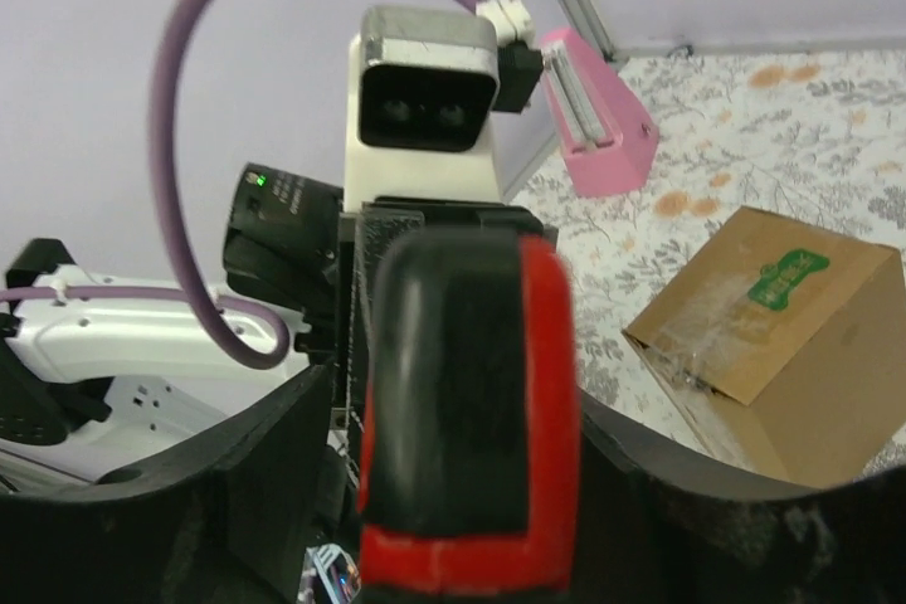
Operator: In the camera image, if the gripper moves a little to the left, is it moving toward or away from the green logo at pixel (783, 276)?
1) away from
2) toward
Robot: 1)
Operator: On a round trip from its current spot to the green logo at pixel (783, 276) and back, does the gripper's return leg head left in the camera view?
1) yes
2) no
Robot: 1)
